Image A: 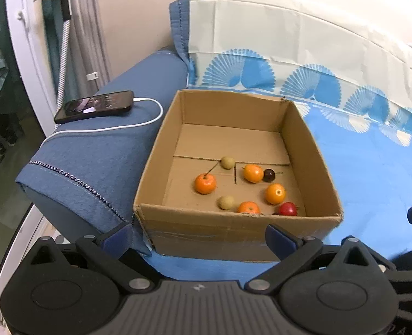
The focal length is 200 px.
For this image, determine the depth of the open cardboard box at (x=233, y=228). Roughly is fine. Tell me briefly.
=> About 0.24m.
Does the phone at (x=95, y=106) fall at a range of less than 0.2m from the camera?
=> Nope.
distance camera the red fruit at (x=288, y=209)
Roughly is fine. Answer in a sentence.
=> The depth is 0.32m.
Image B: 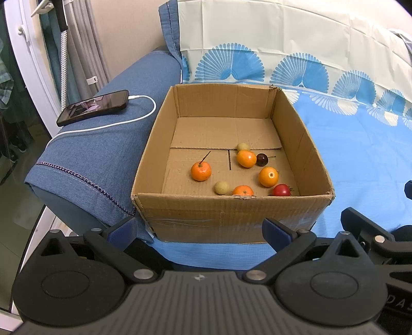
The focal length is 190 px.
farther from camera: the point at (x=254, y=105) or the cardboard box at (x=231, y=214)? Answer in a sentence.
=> The point at (x=254, y=105) is further away.
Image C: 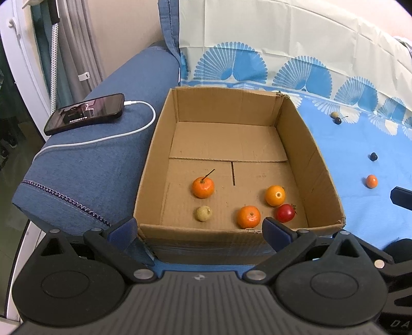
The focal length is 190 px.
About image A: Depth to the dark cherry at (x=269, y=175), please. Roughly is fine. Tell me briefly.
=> 0.39m, roughly.
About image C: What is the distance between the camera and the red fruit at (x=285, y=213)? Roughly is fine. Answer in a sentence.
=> I'd estimate 0.30m.
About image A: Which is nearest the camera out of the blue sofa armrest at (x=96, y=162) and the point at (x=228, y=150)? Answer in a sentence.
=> The blue sofa armrest at (x=96, y=162) is closer.
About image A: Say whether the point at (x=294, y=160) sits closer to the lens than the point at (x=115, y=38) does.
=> Yep.
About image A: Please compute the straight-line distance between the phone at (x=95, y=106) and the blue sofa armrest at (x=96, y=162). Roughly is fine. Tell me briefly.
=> Somewhere around 0.14m.
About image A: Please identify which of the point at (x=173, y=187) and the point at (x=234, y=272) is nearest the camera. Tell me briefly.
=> The point at (x=234, y=272).
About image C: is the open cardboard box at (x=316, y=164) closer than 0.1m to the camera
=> Nope.
